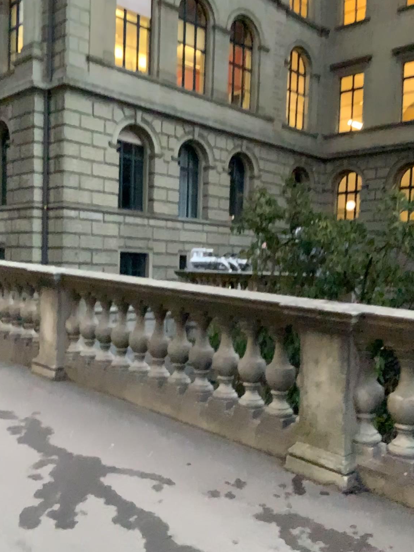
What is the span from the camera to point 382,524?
292 cm

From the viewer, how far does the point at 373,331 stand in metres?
3.30

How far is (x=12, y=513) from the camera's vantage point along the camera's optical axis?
2.89 meters

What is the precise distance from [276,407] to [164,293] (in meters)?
1.31

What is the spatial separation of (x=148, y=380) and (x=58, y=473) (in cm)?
148

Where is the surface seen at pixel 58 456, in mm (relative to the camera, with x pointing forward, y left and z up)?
(3646, 942, -1151)

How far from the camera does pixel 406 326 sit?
314cm

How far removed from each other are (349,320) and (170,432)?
5.43 ft

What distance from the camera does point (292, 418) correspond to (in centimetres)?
389

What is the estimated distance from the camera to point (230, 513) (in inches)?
118

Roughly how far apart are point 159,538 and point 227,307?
1.83m

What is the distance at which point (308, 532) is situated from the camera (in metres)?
2.81

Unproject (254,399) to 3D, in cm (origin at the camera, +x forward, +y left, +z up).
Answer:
(406, -33, -87)

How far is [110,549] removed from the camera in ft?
8.57

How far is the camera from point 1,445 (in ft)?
12.4

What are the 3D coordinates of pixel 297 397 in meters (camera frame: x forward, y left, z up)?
(3.84, -0.61, -0.81)
